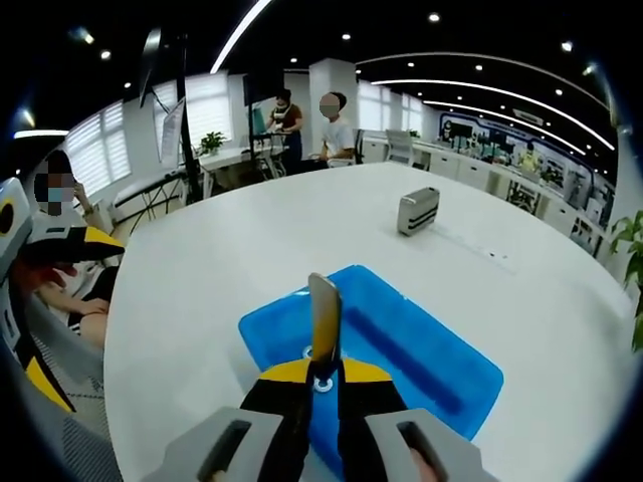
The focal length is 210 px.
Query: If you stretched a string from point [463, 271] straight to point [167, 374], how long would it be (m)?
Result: I get 0.401 m.
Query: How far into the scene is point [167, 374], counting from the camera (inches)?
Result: Maybe 5.6 in.
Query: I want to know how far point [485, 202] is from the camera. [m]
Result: About 0.552 m.
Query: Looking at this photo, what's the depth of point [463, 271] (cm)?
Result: 27.2 cm, roughly.
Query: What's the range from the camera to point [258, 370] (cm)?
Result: About 16.4 cm.
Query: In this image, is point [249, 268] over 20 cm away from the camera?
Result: Yep
